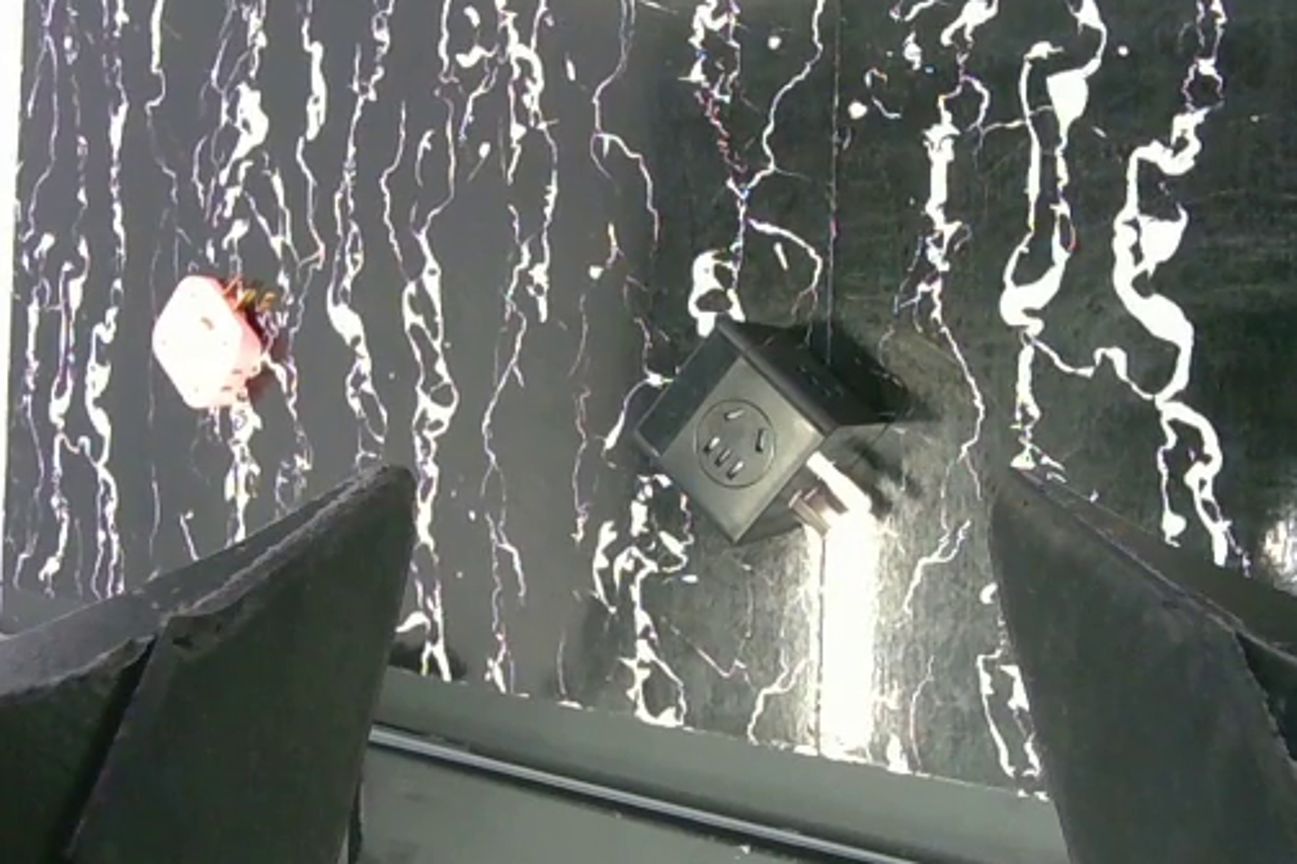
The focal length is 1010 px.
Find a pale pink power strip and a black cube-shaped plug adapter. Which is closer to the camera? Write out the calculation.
Pale pink power strip: at (210, 352), depth ≈ 55.5 cm
Black cube-shaped plug adapter: at (754, 406), depth ≈ 35.2 cm
Comparison: 35.2 < 55.5
Closer to the camera: black cube-shaped plug adapter
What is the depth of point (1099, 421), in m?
0.355
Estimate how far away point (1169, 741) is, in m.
0.091
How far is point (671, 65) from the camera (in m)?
0.441
